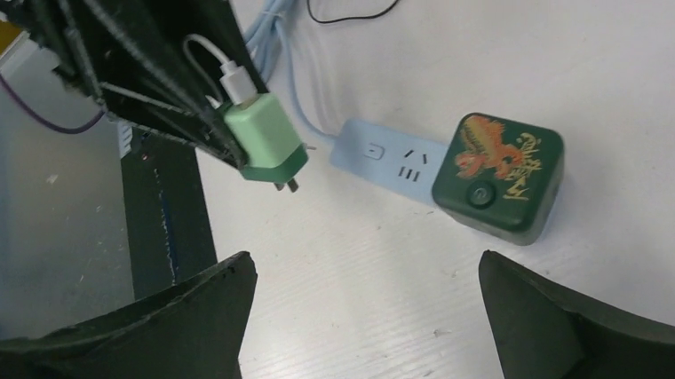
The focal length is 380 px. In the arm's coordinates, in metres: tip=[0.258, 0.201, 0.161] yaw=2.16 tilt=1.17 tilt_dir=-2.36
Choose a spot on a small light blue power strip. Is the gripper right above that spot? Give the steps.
Small light blue power strip: pixel (385, 155)
Spot straight below the gripper: (450, 279)
Gap right in the image ≈ -0.039 m
Gap up in the image ≈ 0.093 m
Image right, in the arm's axes = (cos(yaw), sin(yaw)) = (cos(2.16), sin(2.16)) = (-0.556, 0.831)
Image up, in the arm's axes = (-sin(yaw), cos(yaw)) = (-0.831, -0.556)
Move = gap right · image right + gap up · image up = -0.039 · (-0.556, 0.831) + 0.093 · (-0.831, -0.556) = (-0.056, -0.084) m
New position = tip + move = (0.258, 0.201) + (-0.056, -0.084) = (0.202, 0.117) m
Length of the move = √((-0.056)² + (-0.084)²) = 0.101 m
Lined up (within 0.02 m)? 0.101 ≥ 0.02, so no
